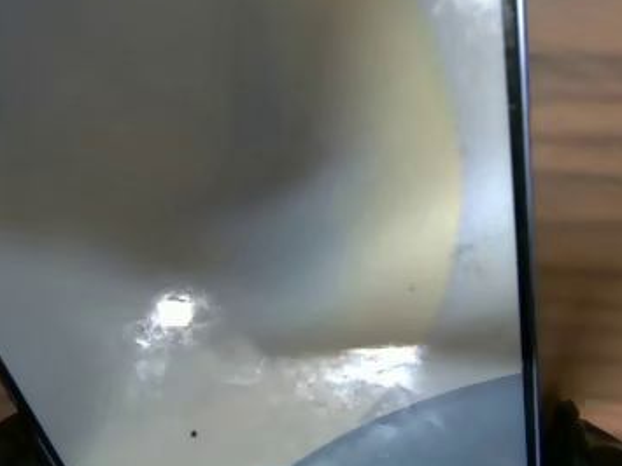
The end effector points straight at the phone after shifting 14mm left and 54mm up.
